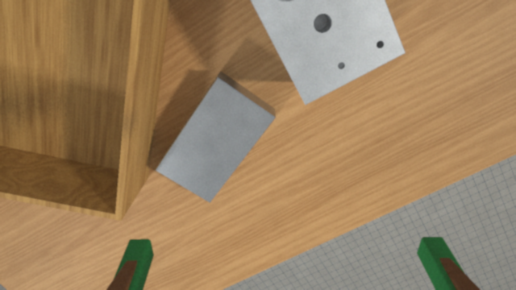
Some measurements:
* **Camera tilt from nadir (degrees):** 23
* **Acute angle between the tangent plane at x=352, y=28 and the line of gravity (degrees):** 90
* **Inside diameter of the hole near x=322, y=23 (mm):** 11
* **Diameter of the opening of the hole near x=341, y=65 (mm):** 4
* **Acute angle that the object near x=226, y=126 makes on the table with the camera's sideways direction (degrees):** 54
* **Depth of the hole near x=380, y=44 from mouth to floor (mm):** 9
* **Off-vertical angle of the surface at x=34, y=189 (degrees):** 0
